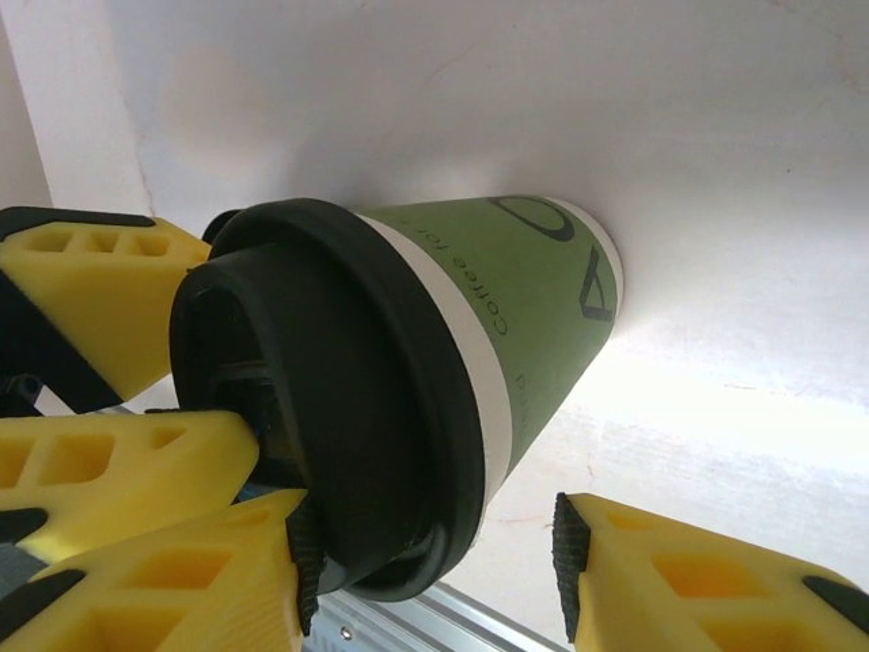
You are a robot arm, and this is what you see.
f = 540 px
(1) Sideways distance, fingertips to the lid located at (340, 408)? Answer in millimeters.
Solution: 16 mm left
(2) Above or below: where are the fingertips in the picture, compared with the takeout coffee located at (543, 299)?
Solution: below
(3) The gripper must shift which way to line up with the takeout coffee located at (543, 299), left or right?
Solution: right
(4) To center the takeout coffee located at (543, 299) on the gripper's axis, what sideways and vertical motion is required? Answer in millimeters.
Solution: 24 mm right and 22 mm up
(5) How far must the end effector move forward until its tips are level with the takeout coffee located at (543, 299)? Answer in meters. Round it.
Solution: 0.04 m
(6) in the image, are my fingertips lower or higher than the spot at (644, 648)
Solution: higher
